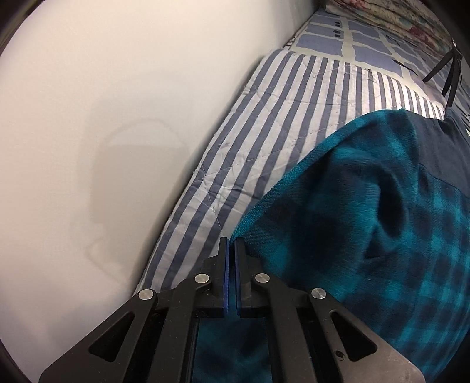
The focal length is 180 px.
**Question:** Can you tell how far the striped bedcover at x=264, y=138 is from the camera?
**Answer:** 22.2 cm

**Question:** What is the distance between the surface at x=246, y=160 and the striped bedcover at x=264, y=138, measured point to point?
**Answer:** 4.0 cm

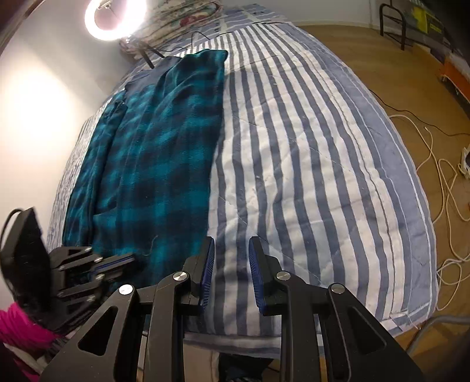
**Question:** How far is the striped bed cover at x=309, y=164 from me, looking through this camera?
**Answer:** 19.1 cm

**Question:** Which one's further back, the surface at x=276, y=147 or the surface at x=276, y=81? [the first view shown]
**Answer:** The surface at x=276, y=81

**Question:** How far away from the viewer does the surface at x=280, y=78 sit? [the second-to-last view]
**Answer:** 26.1 cm

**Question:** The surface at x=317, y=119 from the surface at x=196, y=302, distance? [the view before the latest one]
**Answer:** 24.4 cm

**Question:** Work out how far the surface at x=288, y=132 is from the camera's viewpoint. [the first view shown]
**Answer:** 21.5 cm

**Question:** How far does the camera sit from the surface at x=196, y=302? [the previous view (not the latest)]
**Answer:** 6.4 cm

